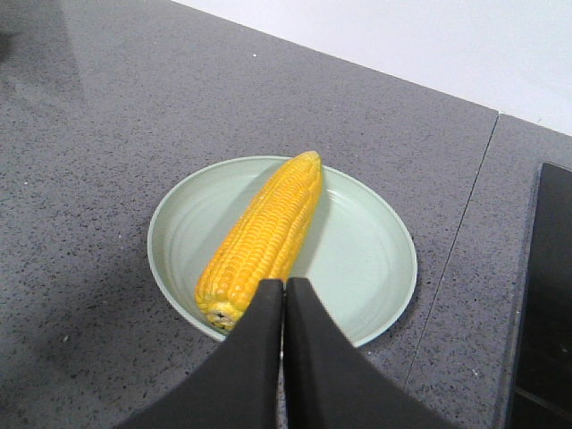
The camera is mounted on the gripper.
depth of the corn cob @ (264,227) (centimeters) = 29
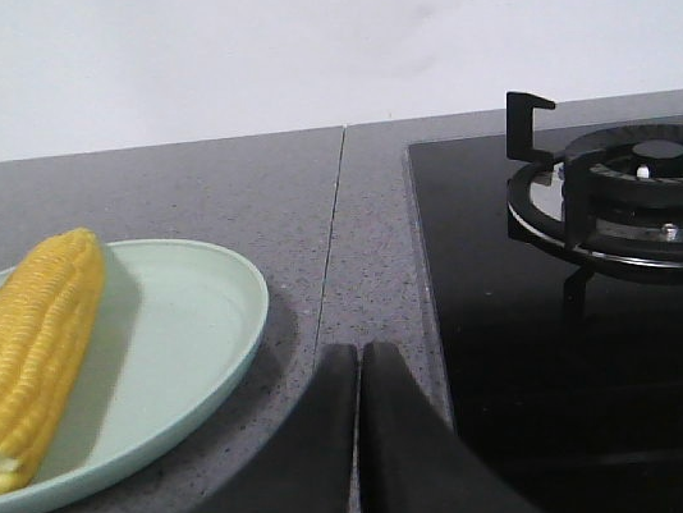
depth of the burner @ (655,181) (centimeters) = 34
